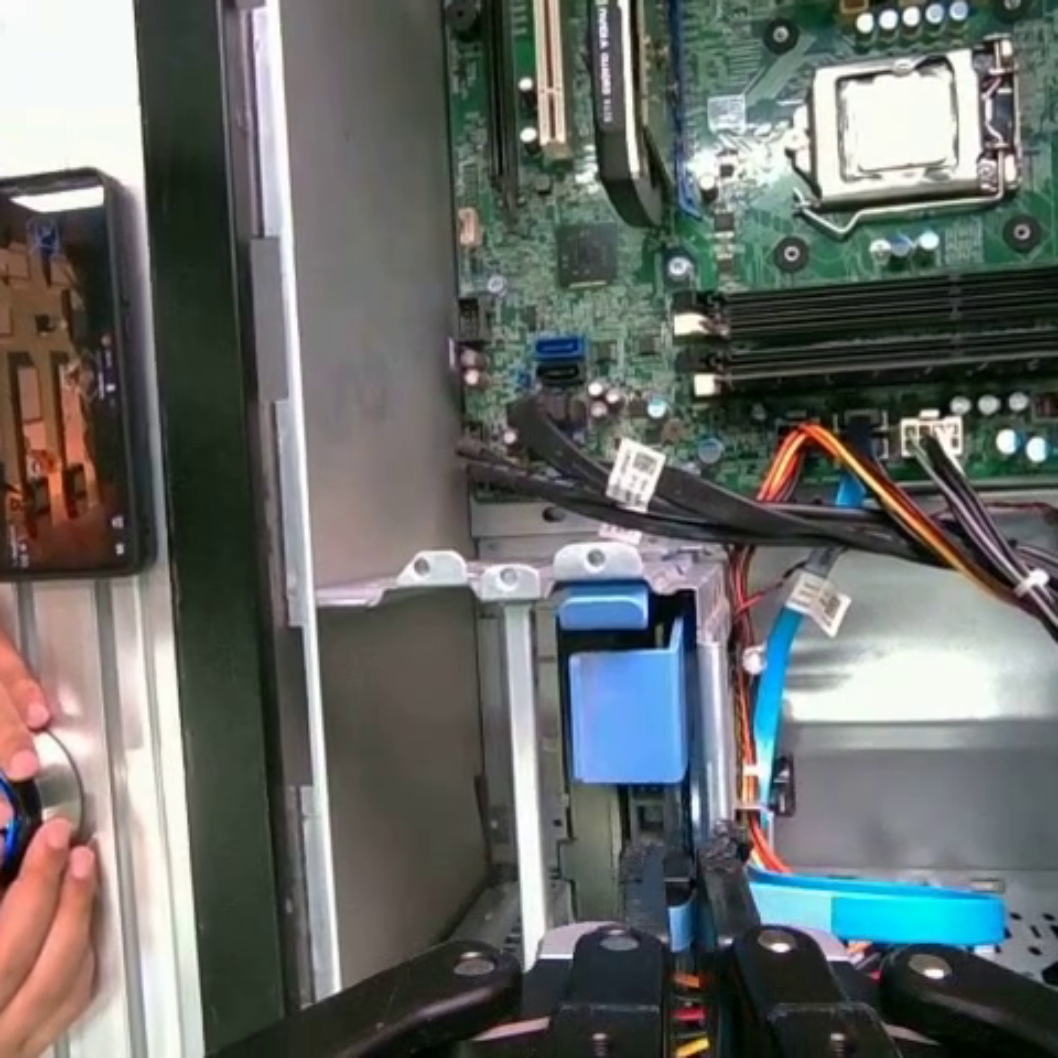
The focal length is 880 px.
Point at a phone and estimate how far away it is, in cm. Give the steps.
Pixel: (54, 378)
Endpoints: (25, 179), (68, 576)
Size in pixels = √((68 - 25)² + (576 - 179)²) = 399 px
True size ≈ 16.4 cm
Distance = focal length · true size / size in pixels = 880 · 16.4 / 399 = 36.2 cm
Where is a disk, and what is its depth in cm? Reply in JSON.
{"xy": [629, 702], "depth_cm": 17.1}
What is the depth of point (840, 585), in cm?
31.5
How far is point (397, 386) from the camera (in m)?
0.269
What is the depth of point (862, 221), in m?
0.293
